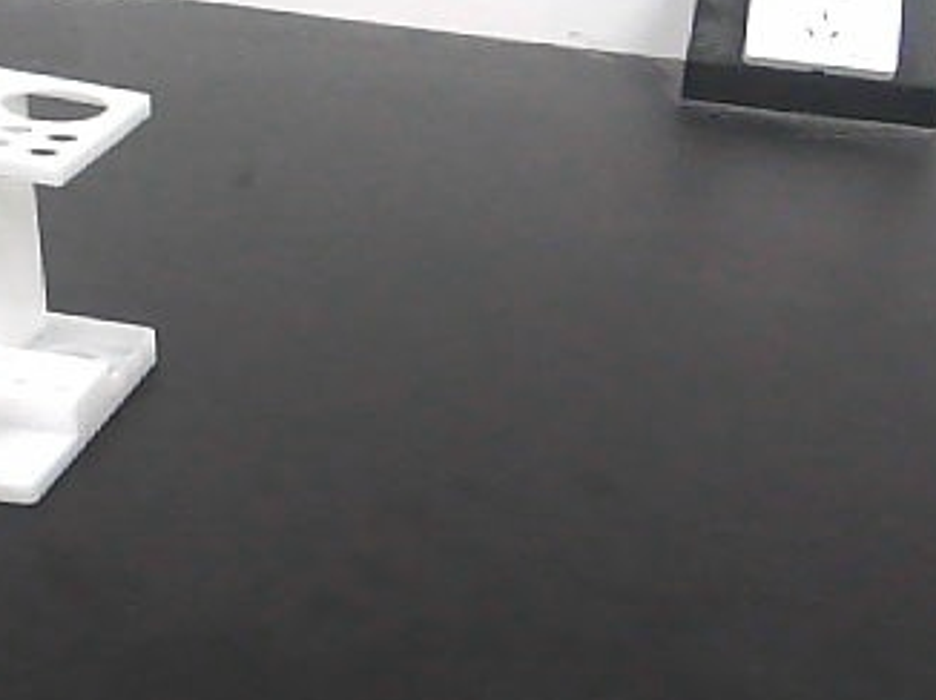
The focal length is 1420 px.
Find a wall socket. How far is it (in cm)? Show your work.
Location: (822, 10)
Edges: (750, 5), (899, 20)
Apparent span = √((899 − 750)² + (20 − 5)²) = 150 px
True span ≈ 8.6 cm
Depth = focal length × true span ÷ apparent span = 1420 × 8.6 ÷ 150 = 81.4 cm
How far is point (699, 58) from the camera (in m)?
0.83
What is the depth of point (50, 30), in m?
0.84
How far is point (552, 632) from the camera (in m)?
0.38
